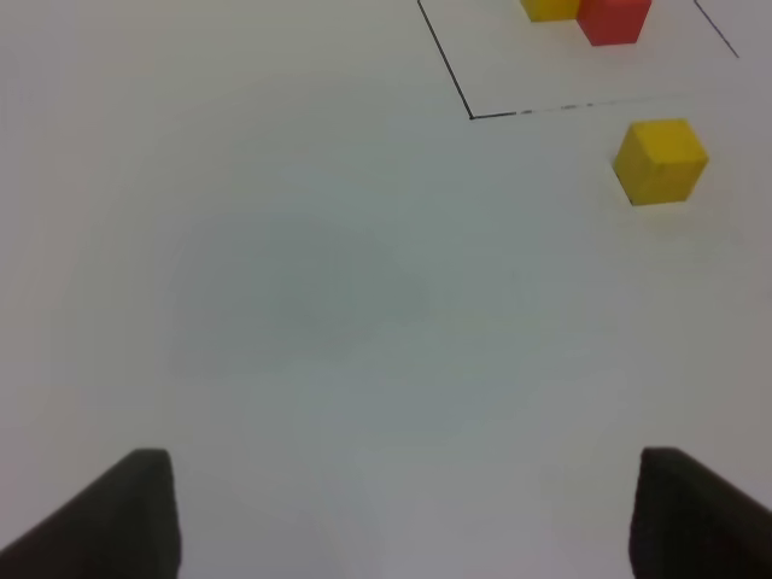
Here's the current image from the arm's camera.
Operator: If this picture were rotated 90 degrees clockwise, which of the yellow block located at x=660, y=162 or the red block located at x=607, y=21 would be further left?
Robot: the yellow block
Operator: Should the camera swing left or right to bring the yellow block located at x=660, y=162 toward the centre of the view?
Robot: right
